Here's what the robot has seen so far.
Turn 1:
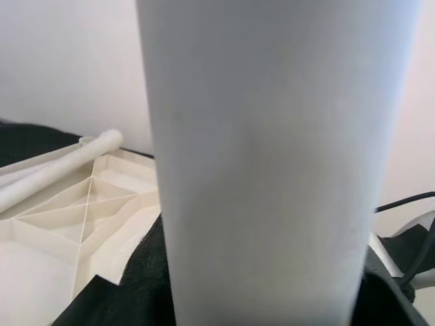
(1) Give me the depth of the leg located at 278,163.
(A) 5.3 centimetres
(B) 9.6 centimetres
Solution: (A) 5.3 centimetres
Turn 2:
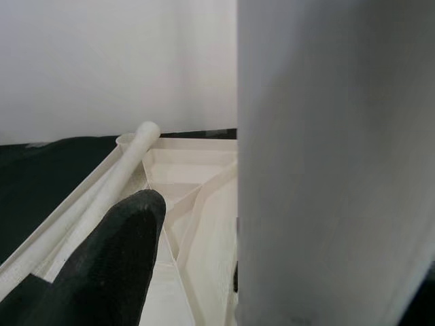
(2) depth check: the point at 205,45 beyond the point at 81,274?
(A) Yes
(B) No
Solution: (A) Yes
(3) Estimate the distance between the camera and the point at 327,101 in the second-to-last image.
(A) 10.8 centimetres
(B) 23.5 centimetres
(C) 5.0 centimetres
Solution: (C) 5.0 centimetres
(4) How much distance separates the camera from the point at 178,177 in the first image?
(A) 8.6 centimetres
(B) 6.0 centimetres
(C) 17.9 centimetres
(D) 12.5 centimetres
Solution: (B) 6.0 centimetres
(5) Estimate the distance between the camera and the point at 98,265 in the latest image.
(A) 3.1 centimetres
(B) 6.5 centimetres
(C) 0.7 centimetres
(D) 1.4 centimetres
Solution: (B) 6.5 centimetres
